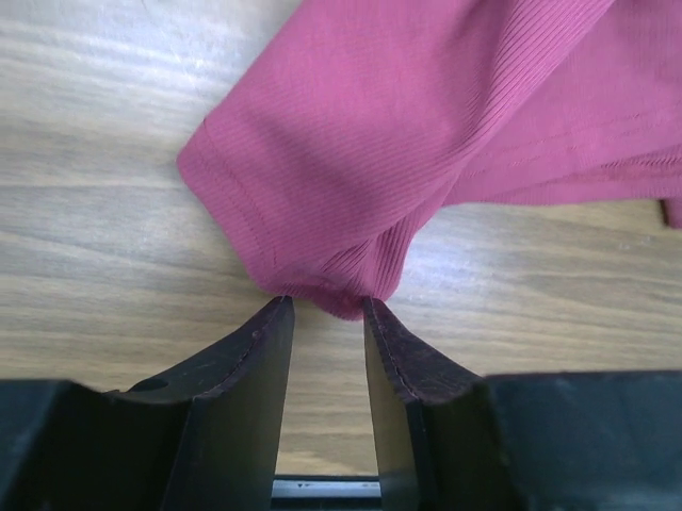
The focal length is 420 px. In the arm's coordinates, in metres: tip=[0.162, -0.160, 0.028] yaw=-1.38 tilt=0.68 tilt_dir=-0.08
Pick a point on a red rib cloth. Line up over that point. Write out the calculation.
Red rib cloth: pixel (385, 112)
Where the gripper would land: (321, 295)
Gap right in the image ≈ 0.020 m
Gap up in the image ≈ 0.066 m
Image right, in the arm's axes = (cos(yaw), sin(yaw)) = (cos(-1.38), sin(-1.38)) = (0.190, -0.982)
Image up, in the arm's axes = (-sin(yaw), cos(yaw)) = (0.982, 0.190)
Move = gap right × image right + gap up × image up = 0.020 × (0.190, -0.982) + 0.066 × (0.982, 0.190) = (0.069, -0.007) m
New position = tip + move = (0.162, -0.160) + (0.069, -0.007) = (0.231, -0.167) m
Length of the move = √(0.069² + (-0.007)²) = 0.069 m
Lined up to begin with (within 0.02 m)? 0.069 ≥ 0.02, so no
